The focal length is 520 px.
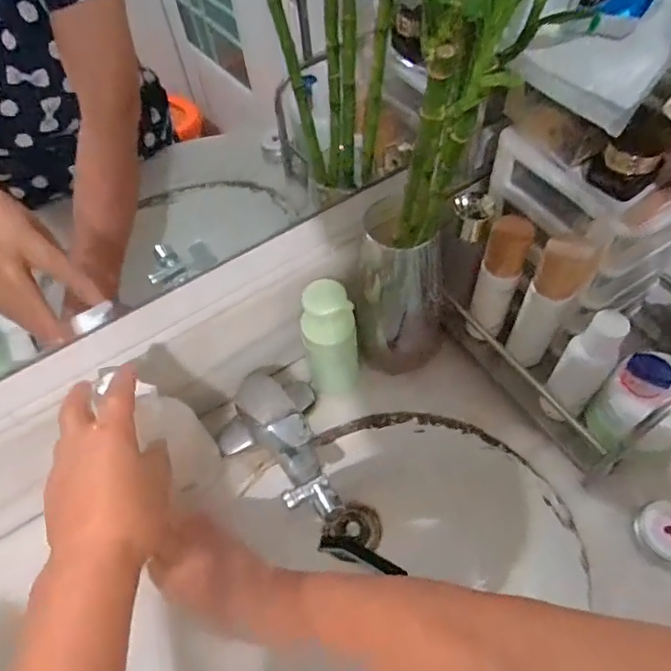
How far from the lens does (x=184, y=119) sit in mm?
1971

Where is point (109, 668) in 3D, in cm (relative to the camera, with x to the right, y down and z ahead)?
(-10.8, 15.9, 24.9)

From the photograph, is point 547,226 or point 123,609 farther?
point 547,226

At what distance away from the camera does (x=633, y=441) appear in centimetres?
46.1

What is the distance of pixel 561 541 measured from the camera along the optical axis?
564 mm

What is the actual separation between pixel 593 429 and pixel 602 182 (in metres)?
0.229

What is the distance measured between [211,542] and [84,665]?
24.2cm

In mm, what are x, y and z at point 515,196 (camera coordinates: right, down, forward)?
(178, -138, 518)

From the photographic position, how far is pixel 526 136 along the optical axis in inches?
19.49

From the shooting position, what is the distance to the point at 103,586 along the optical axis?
270 millimetres

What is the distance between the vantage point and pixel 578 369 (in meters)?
0.485

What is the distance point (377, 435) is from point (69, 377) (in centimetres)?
40.5

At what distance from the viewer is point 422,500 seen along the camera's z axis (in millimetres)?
699

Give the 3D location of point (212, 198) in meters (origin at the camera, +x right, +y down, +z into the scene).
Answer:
(-0.213, -0.237, 0.906)

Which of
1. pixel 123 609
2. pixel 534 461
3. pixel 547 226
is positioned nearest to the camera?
pixel 123 609

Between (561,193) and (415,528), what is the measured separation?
1.507 ft

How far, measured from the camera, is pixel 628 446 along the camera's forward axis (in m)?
0.469

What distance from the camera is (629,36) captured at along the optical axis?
33.8 cm

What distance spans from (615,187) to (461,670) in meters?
0.385

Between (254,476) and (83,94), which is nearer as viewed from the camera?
(254,476)

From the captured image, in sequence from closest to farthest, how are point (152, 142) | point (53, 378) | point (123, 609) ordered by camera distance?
point (123, 609)
point (53, 378)
point (152, 142)

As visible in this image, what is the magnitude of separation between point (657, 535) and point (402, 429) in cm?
30.8

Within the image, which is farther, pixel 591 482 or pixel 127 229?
pixel 127 229
